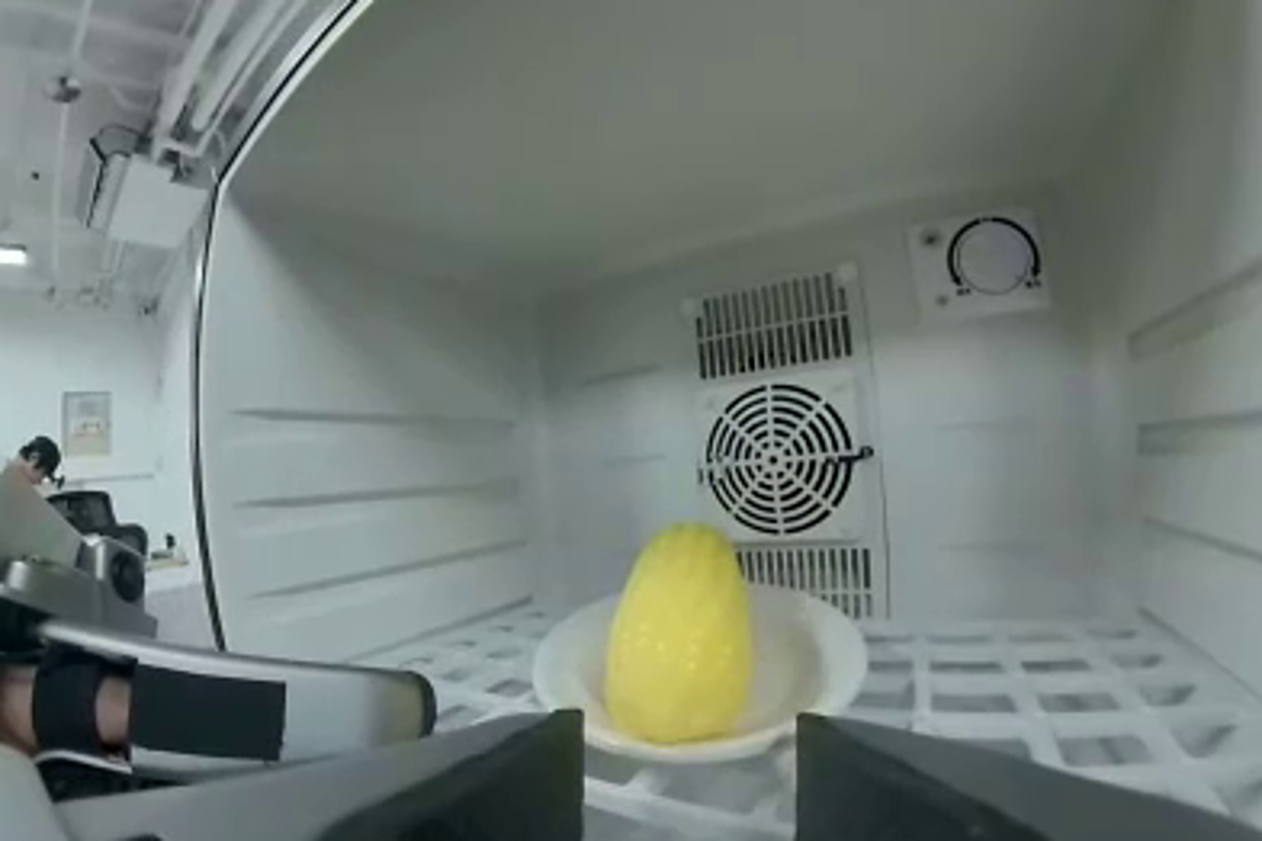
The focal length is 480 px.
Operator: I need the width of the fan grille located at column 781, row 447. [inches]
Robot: 3
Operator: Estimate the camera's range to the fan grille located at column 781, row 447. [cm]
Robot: 25
